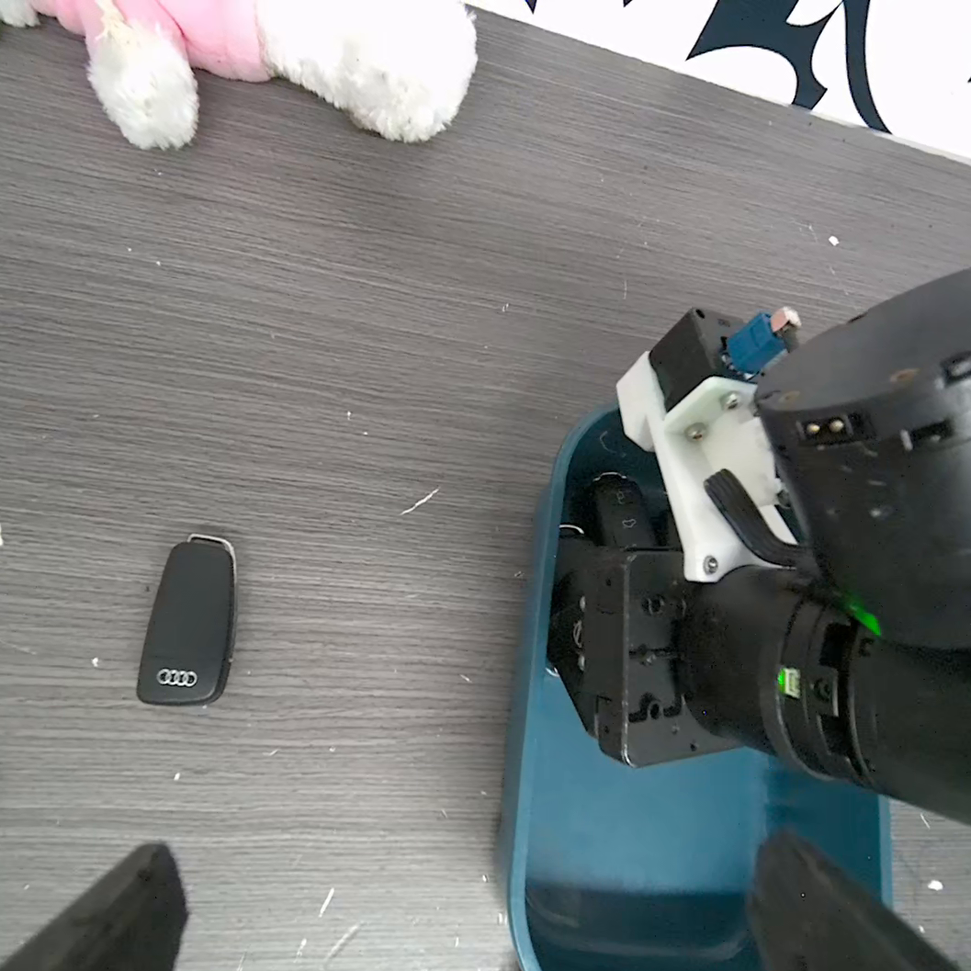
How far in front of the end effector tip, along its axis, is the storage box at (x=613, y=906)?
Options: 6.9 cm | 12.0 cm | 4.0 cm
12.0 cm
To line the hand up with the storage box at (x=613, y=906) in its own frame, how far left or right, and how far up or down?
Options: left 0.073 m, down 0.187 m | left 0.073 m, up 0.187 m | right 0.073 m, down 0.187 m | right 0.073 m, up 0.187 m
right 0.073 m, down 0.187 m
